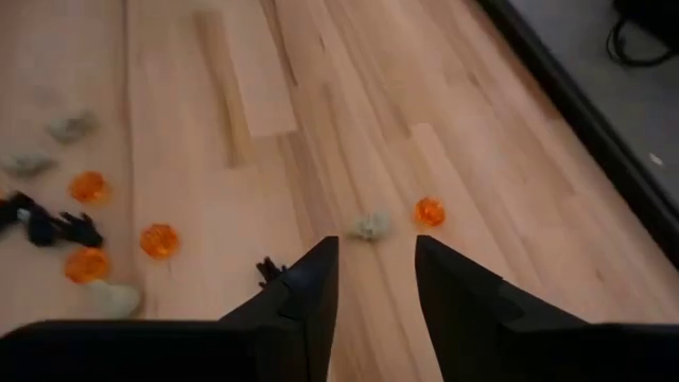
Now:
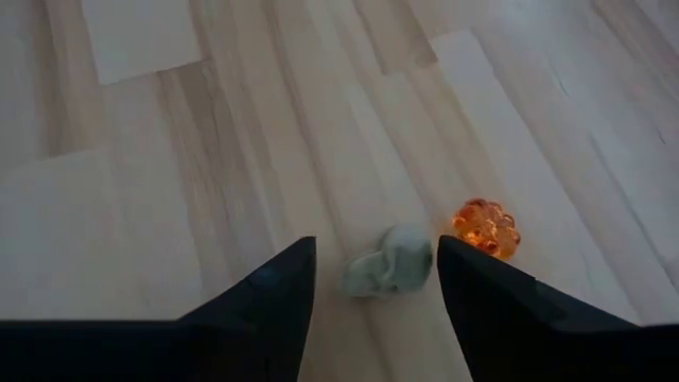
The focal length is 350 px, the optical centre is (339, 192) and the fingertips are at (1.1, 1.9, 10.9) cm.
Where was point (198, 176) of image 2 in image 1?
[297, 184]
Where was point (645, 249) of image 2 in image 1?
[509, 225]
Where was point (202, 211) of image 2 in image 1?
[299, 201]
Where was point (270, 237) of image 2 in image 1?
[330, 213]
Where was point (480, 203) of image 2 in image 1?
[427, 199]
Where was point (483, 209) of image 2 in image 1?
[428, 200]
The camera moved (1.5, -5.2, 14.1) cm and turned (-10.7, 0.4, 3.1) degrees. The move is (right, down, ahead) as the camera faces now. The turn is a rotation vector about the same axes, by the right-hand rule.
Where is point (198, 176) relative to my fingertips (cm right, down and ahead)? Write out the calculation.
Match in image 1: (297, 184)
Lens distortion: small
Corrected for the turn = (297, 184) rotated by (10.7, -0.4, -3.1) degrees = (291, 120)
Disparity in x = 291 − 198 = 93 px
Pixels from centre = 291 − 339 = -48 px
Depth = (focal length × move right − pixels from centre × move ahead) / disparity = (350 × 1.5 − (-48) × 14.1) / 93 = (525 − (-676.8)) / 93 = 1201.8 / 93 = 12.9 cm
Right of the camera = (x − centre x) × depth / focal length = (198 − 339) × 12.9 / 350 = -5.2 cm
Down from the camera = (y − centre y) × depth / focal length = (176 − 192) × 12.9 / 350 = -0.6 cm
From the fingertips = (right, down, depth) − fingertips = (-5.2, -0.6, 12.9) − (1.1, 1.9, 10.9) = (-6.3, -2.5, 2.0) cm
If I closed now, would that point be between the fingertips? no
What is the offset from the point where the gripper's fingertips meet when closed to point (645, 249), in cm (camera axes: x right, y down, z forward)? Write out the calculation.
Match in image 1: (509, 225)
Lens distortion: small
Corrected for the turn = (509, 225) rotated by (10.7, -0.4, -3.1) degrees = (506, 150)
Disparity in x = 506 − 645 = -139 px
Pixels from centre = 506 − 339 = 167 px
Depth = (focal length × move right − pixels from centre × move ahead) / disparity = (350 × 1.5 − 167 × 14.1) / (-139) = (525 − 2354.7) / (-139) = -1829.7 / (-139) = 13.2 cm
Right of the camera ≈ 11.7 cm
Down from the camera ≈ 2.2 cm
From the fingertips = (right, down, depth) − fingertips = (11.7, 2.2, 13.2) − (1.1, 1.9, 10.9) = (10.6, 0.3, 2.3) cm
If I closed now, would that point be between the fingertips? no
